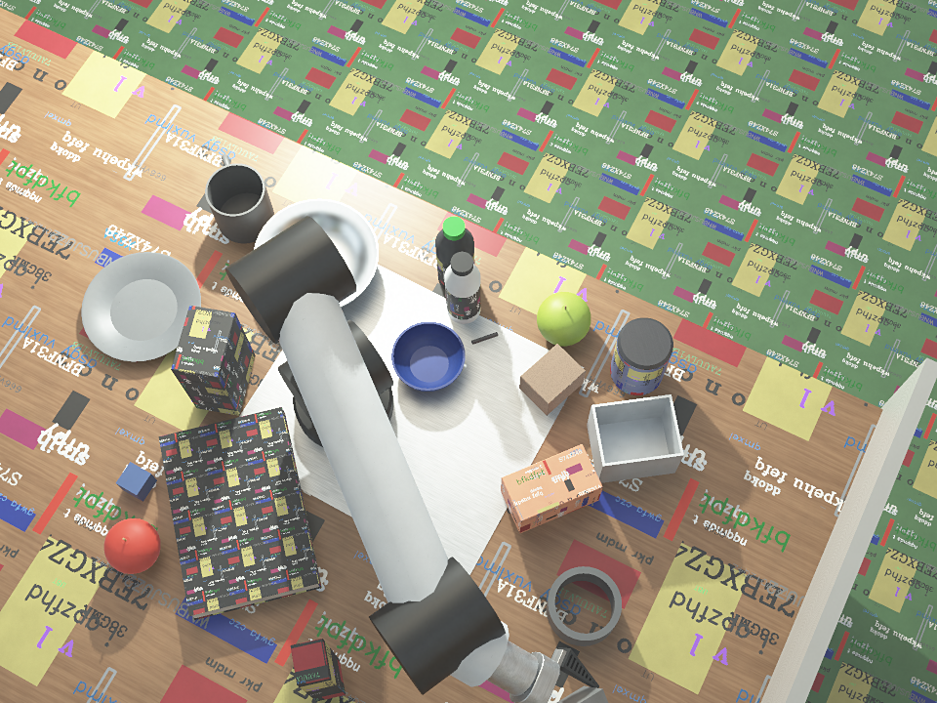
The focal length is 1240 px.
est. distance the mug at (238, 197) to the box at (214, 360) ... 1 foot
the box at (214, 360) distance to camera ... 5 feet
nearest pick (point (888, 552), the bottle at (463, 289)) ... the bottle at (463, 289)
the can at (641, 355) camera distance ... 5 feet
